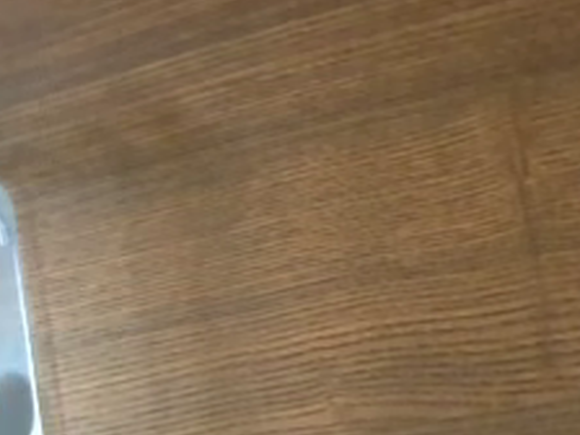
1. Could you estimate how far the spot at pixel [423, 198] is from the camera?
29.0 centimetres
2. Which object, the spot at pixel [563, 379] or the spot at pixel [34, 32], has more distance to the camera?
the spot at pixel [34, 32]
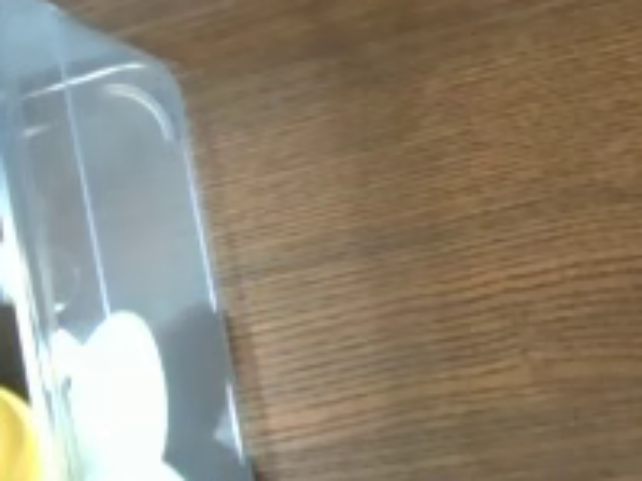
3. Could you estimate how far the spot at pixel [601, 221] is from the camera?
28.0 centimetres
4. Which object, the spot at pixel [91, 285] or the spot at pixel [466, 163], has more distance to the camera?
the spot at pixel [91, 285]
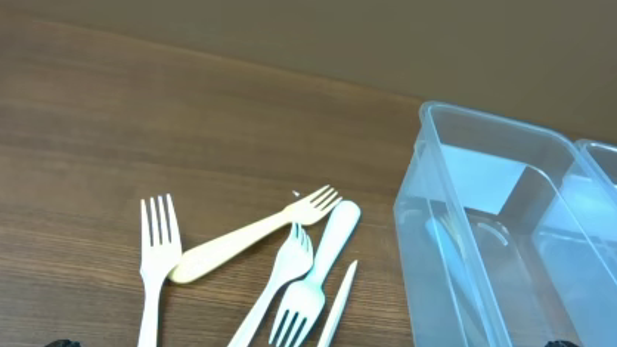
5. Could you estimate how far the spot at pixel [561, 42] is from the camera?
59.7 centimetres
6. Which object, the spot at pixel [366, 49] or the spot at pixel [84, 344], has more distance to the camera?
the spot at pixel [366, 49]
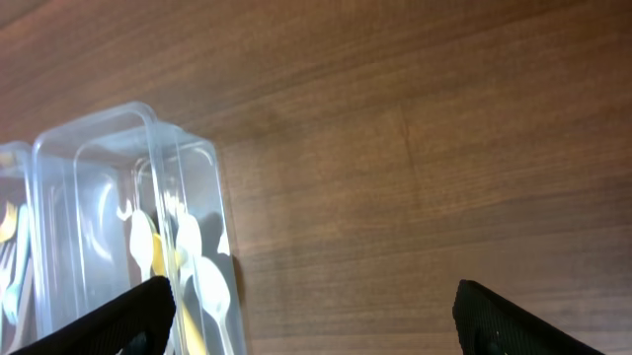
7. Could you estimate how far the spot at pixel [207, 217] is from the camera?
33.2 centimetres
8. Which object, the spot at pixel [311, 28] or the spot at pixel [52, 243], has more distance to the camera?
the spot at pixel [52, 243]
